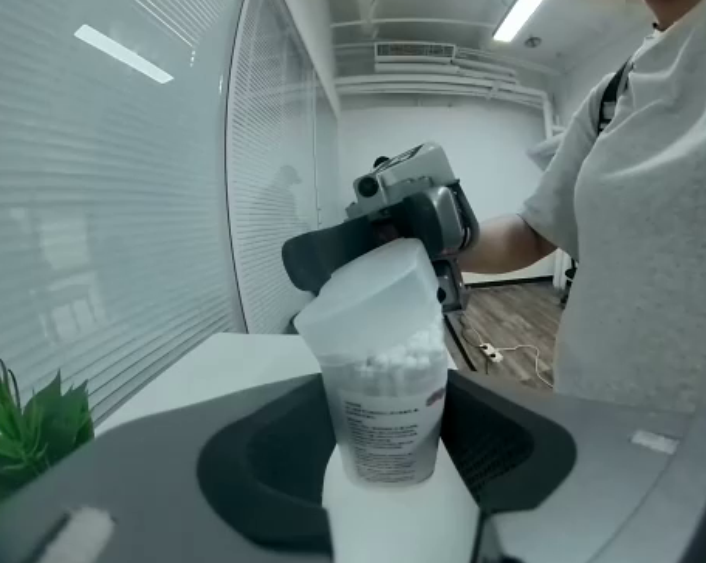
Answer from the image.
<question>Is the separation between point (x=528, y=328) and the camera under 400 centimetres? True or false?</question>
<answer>true</answer>
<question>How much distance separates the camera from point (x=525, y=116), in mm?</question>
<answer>about 2257 millimetres</answer>
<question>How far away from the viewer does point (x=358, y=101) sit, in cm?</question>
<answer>about 245.9 centimetres</answer>
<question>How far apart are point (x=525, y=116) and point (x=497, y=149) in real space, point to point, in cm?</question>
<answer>about 75.4 centimetres</answer>
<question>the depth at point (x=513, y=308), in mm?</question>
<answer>about 2364 millimetres</answer>
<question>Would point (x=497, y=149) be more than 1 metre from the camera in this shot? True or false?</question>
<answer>true</answer>
